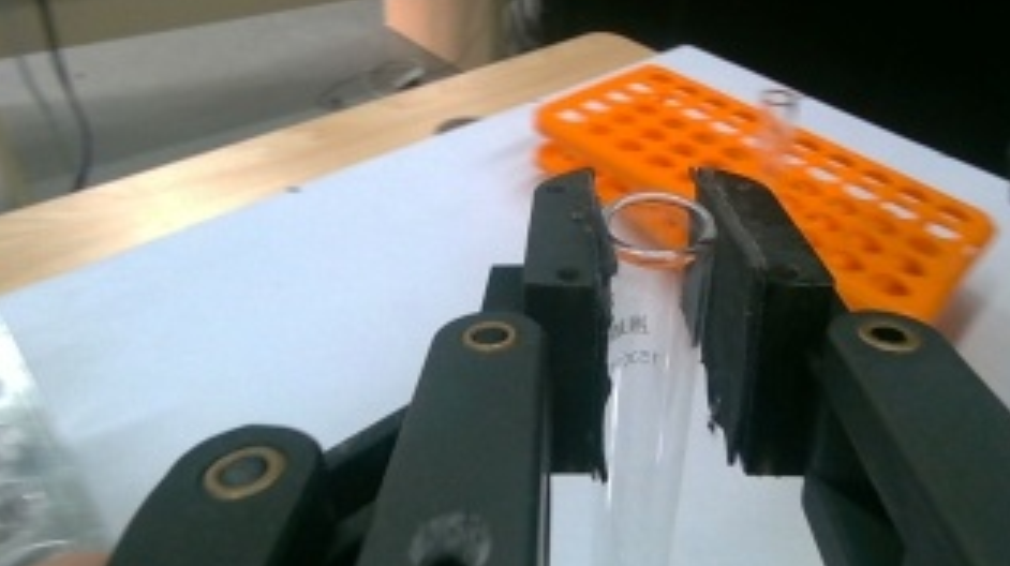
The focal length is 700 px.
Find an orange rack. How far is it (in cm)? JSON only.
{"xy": [644, 127], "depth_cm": 42.1}
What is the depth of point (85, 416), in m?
0.278
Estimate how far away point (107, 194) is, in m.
0.427
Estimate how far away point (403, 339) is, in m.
0.329
